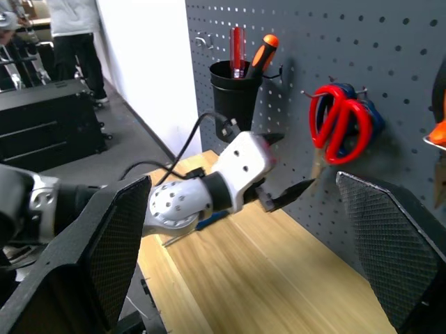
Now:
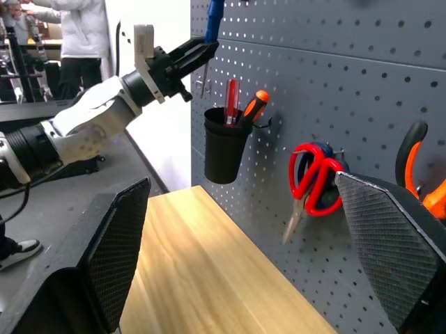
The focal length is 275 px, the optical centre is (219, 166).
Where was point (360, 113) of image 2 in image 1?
[385, 43]
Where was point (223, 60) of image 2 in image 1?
[222, 9]
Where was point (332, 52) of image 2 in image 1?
out of view
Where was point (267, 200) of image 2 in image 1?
[283, 155]
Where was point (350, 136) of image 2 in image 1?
[374, 72]
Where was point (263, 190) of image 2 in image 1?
[278, 146]
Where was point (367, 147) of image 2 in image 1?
[394, 81]
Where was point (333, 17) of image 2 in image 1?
out of view
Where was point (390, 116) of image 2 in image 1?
[422, 40]
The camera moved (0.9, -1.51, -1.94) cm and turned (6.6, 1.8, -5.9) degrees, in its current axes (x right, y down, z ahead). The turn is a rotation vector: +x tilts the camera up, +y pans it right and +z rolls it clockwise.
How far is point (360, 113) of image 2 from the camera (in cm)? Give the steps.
In image 1: (385, 43)
Lens distortion: small
Without the rotation = (385, 43) rotated by (-6.6, -1.8, 5.9) degrees = (377, 97)
Parallax in x = 377 - 360 = 17 px
Pixels from centre = 377 - 219 = 158 px
Depth = (focal length · move right - pixels from centre · move ahead) / parallax = (275 · 0.9 - 158 · (-1.94)) / 17 = (247.5 - (-306.52)) / 17 = 554.02 / 17 = 32.6 cm
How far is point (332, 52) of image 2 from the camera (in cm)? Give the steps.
In image 1: out of view, so can't triangulate
Estimated depth ≈ 33.7 cm
